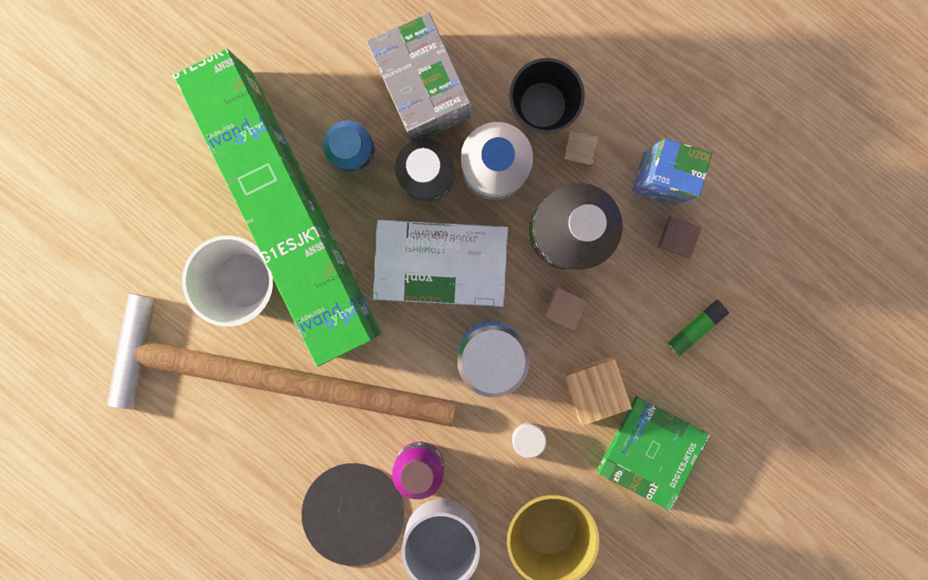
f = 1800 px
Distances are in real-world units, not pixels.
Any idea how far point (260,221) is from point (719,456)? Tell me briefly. Around 52cm.
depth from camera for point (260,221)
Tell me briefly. It's about 157cm away.
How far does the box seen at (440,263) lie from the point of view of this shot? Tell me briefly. That's 169cm.
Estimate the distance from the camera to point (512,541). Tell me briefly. It's about 168cm away.
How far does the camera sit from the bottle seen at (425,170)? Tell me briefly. It's about 161cm away.
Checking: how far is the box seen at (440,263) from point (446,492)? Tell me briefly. roughly 24cm
